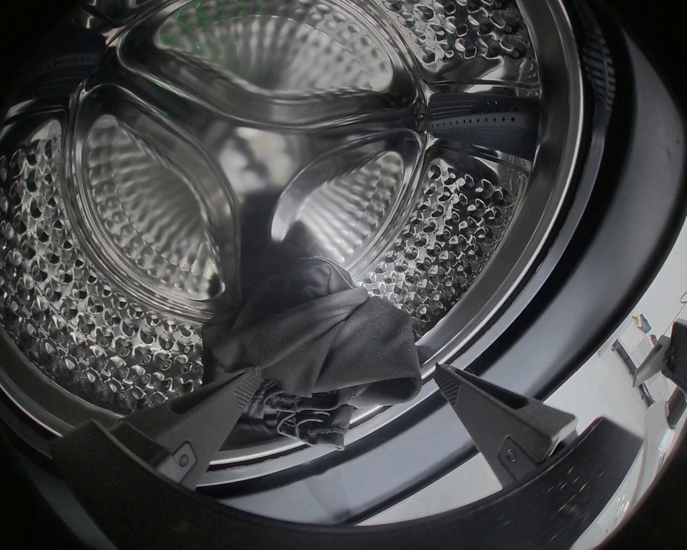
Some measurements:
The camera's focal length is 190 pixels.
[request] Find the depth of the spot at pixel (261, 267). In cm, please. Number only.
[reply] 25.2
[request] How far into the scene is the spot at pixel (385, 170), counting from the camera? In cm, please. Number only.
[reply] 26.2
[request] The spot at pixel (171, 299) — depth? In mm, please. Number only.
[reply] 208
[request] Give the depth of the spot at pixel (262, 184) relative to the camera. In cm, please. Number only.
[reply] 17.5
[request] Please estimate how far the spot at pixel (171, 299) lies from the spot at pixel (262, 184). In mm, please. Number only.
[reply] 211
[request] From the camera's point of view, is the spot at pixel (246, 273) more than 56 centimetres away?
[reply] No
